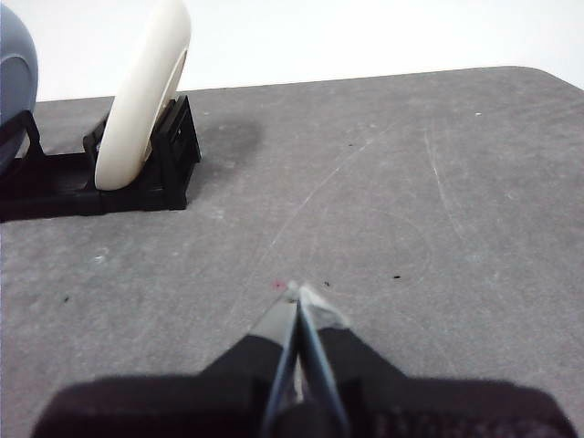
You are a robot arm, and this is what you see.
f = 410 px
- In terms of distance from the camera, by what margin does pixel (x=364, y=190) exceed pixel (x=399, y=284)? No need to be exact. Spell it out.
- eleven centimetres
- Give the depth of pixel (x=108, y=221) relative to the camera. No need to be exact. Spell it out.
- thirty-nine centimetres
- Which has the larger distance to the camera, pixel (x=20, y=286) or pixel (x=99, y=116)?
- pixel (x=99, y=116)
